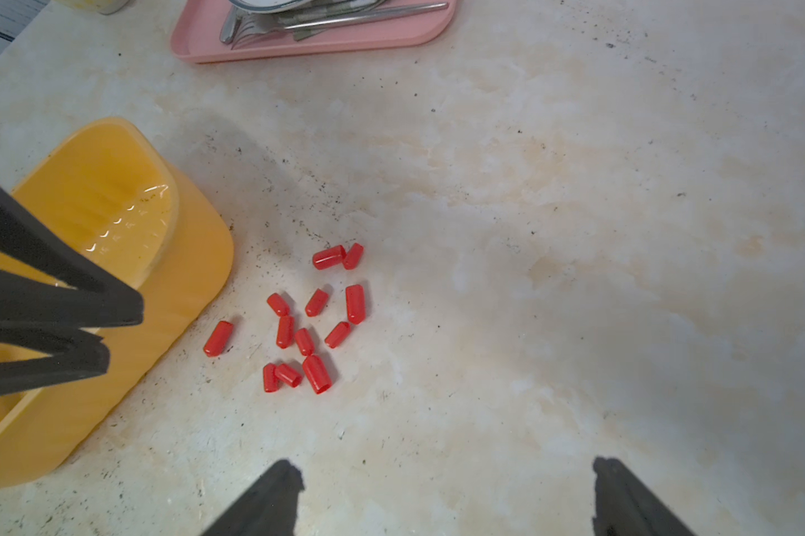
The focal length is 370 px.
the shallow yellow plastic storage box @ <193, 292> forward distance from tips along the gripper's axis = 14.9 centimeters
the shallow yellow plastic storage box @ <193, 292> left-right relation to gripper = Left
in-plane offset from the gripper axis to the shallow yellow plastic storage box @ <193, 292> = 17.4 centimeters left / 4.7 centimeters down
